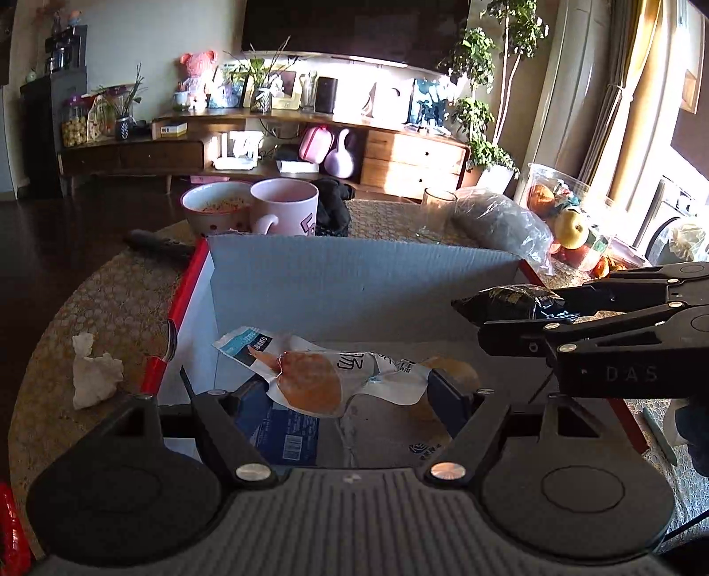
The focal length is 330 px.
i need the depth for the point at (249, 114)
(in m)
Around 1.475m.
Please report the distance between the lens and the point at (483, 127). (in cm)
The point at (483, 127) sits about 154.1cm away.
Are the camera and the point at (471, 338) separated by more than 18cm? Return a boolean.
True
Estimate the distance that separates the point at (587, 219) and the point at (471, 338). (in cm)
Close to 39.9cm.
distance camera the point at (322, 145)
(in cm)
Looks like 158.9cm.
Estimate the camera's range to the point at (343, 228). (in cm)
Estimated at 49.3cm.
